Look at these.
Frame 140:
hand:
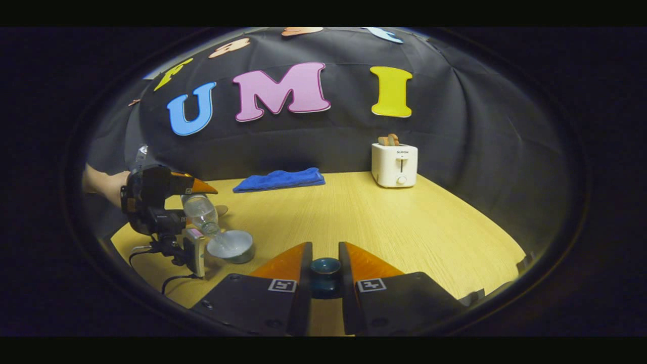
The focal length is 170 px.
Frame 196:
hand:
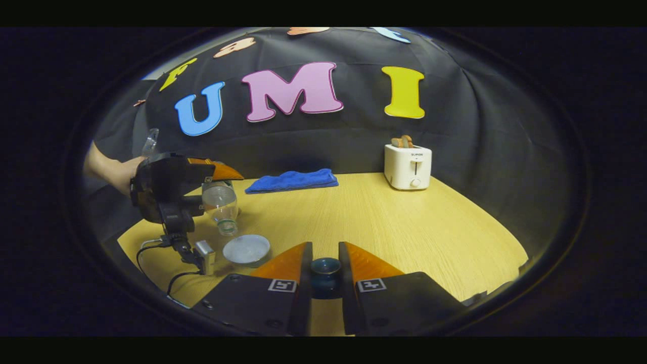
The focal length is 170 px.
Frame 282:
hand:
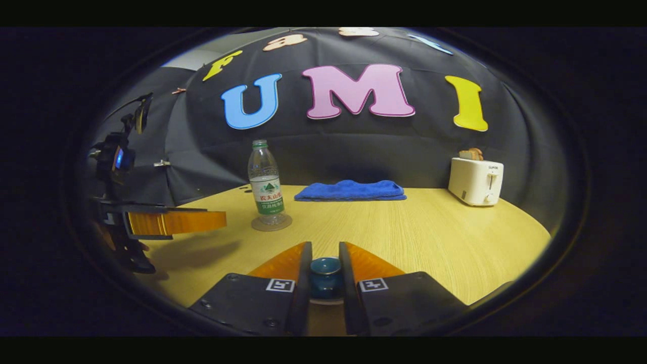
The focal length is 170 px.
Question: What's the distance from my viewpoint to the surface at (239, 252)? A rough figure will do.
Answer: roughly 26cm

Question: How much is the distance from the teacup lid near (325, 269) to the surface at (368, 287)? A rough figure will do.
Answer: roughly 4cm

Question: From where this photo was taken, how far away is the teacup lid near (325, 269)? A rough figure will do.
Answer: roughly 10cm

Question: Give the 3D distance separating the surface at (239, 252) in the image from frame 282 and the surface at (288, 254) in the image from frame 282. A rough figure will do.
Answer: roughly 21cm

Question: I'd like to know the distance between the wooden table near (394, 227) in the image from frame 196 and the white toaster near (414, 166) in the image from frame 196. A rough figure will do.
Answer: roughly 23cm

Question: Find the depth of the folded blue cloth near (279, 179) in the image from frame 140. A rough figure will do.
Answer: roughly 65cm

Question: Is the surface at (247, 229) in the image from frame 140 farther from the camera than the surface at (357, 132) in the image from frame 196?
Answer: no

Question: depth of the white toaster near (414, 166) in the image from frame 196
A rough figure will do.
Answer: roughly 43cm

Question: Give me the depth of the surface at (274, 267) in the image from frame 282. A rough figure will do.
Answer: roughly 9cm

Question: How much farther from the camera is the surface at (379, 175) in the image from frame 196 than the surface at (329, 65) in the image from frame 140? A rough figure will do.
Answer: 21cm

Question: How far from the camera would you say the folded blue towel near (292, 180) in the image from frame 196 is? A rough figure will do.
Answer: roughly 65cm

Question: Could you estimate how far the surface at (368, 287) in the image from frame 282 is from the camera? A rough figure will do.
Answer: roughly 6cm

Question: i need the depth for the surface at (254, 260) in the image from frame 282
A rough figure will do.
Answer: roughly 24cm

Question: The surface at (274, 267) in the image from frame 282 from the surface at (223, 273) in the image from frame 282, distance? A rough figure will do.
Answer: roughly 19cm

